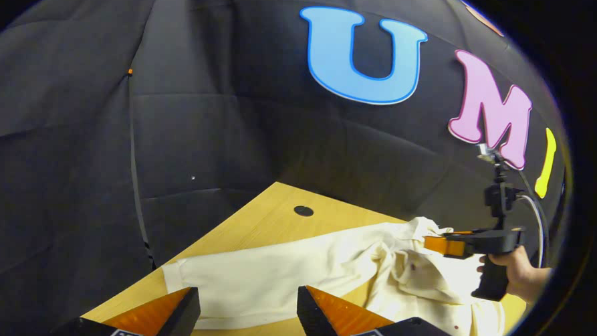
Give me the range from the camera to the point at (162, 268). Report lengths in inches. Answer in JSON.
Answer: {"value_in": 9.6}
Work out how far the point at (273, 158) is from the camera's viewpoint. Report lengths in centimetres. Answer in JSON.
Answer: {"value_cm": 65.3}
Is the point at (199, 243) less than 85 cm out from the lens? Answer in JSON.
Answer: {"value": true}
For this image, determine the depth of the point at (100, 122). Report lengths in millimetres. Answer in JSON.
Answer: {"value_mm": 350}
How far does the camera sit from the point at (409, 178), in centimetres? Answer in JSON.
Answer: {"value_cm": 54.5}
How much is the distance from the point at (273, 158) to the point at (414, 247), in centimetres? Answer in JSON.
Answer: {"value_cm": 49.0}
